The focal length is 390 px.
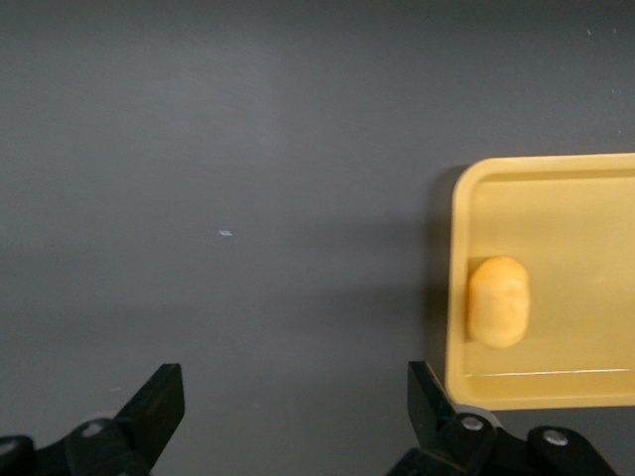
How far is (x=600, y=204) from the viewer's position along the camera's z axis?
0.38 meters

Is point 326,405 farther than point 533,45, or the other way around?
point 326,405

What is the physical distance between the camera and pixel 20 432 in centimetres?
44.0

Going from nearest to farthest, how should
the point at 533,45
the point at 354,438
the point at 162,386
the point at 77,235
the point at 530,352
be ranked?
the point at 162,386 < the point at 533,45 < the point at 77,235 < the point at 530,352 < the point at 354,438

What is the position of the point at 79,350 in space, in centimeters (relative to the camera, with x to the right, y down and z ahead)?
(-26.4, 11.9, 41.8)

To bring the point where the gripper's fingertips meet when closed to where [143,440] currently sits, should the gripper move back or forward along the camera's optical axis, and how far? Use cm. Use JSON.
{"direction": "back", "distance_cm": 4.7}

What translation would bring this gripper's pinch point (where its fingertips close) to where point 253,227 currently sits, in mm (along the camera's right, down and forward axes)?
(-57, -77, 223)

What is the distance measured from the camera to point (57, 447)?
4.17 inches

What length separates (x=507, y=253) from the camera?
38.9cm

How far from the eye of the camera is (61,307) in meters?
0.41

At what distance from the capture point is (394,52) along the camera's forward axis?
1.153ft

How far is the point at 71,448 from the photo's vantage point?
97mm

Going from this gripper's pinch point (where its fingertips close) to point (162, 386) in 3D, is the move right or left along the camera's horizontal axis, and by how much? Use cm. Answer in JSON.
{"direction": "left", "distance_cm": 4.4}

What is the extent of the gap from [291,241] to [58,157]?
0.24m

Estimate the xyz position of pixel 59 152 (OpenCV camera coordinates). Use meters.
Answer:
(-0.254, -0.088, 0.371)

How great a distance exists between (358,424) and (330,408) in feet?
0.13

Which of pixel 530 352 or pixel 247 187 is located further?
pixel 530 352

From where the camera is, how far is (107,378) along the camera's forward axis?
425 millimetres

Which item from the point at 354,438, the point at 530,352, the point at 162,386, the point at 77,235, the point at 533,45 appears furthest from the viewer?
the point at 354,438

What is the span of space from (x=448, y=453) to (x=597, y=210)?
38.9 centimetres

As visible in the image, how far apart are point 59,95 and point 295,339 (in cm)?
33.2

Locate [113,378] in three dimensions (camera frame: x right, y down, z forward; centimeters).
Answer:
(-23.1, 15.2, 42.5)

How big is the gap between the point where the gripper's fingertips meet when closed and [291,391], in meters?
0.28

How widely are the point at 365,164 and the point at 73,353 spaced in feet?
1.23

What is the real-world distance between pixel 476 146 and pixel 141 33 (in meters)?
0.33

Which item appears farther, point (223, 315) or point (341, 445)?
point (341, 445)

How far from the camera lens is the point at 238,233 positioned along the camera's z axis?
1.276 feet
